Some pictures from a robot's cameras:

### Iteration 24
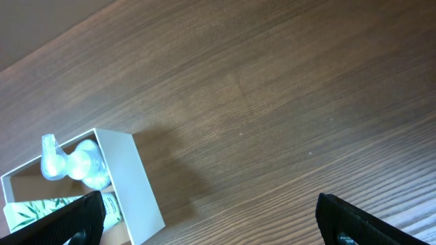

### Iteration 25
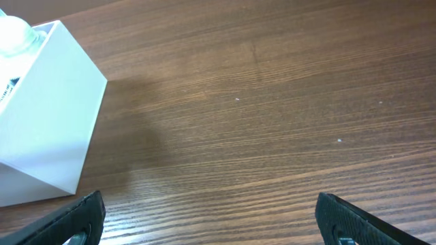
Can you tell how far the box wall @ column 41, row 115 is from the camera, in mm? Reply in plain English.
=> The box wall @ column 41, row 115 sits about 214 mm away.
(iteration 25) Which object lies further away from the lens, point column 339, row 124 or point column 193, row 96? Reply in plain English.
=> The farther one is point column 193, row 96.
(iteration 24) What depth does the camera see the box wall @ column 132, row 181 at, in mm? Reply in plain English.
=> The depth is 362 mm.
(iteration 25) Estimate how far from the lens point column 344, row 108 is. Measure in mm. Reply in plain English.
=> It's 238 mm away.
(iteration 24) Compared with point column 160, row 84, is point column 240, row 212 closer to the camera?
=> yes
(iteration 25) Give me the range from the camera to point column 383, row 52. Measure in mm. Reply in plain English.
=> Point column 383, row 52 sits about 275 mm away.
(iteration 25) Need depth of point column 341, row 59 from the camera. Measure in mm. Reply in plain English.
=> Estimated at 281 mm.
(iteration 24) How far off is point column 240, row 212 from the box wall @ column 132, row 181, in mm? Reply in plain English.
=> Somewhere around 188 mm.
